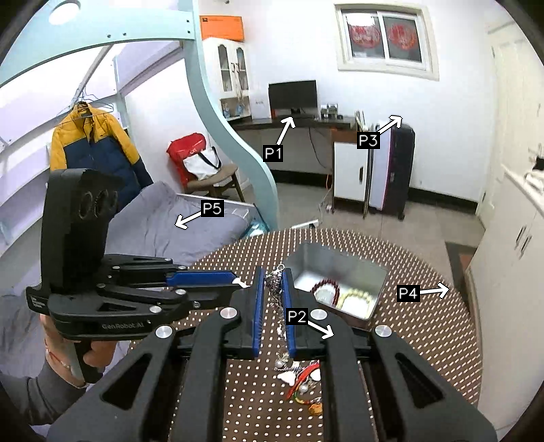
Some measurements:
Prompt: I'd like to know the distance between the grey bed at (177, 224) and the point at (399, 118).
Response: 1.990 m

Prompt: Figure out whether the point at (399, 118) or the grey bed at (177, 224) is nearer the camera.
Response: The grey bed at (177, 224)

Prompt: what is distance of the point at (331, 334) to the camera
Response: 0.066 m

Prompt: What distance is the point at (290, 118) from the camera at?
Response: 1.822 m

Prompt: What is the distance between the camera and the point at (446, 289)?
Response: 0.256 m

